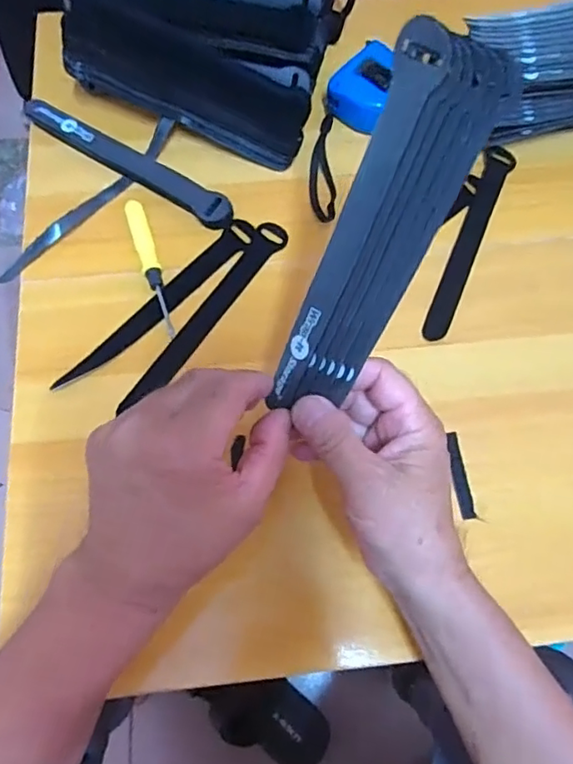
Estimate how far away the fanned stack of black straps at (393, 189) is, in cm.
27.4
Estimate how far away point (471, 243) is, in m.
0.462
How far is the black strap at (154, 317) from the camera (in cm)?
43.5
